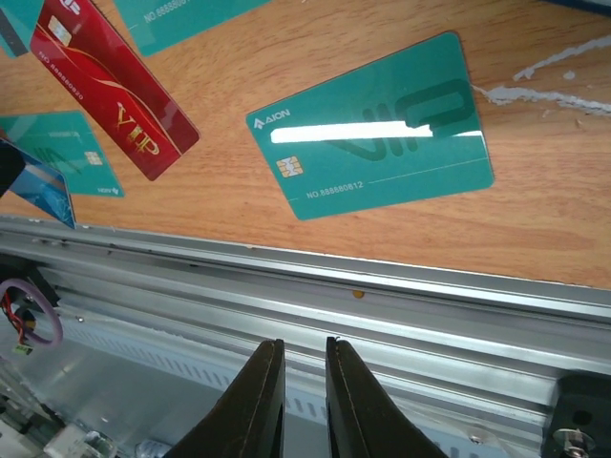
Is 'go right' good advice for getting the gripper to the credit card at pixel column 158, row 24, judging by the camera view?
No.
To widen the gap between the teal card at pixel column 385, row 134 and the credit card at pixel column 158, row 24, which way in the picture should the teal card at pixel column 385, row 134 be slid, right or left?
Right.
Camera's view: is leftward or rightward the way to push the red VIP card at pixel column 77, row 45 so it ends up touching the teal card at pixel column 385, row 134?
Rightward.
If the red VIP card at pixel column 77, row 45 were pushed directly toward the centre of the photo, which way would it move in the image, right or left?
Right.
